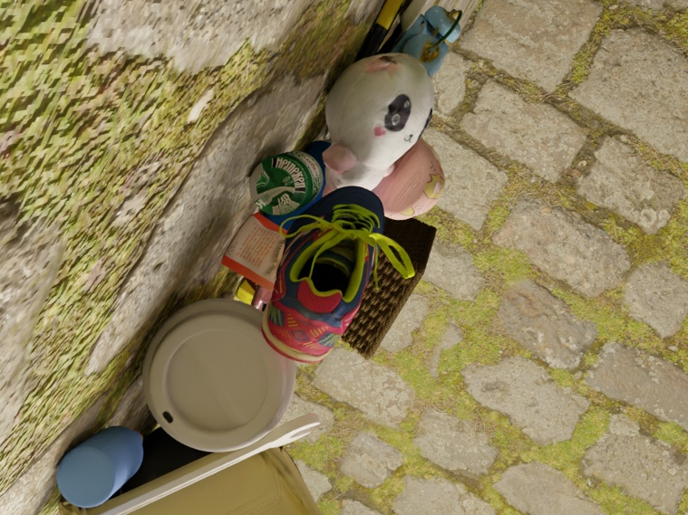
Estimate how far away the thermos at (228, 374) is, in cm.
79.9
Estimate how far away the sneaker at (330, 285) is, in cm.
74.2
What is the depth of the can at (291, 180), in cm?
75.4
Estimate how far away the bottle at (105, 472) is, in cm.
70.8
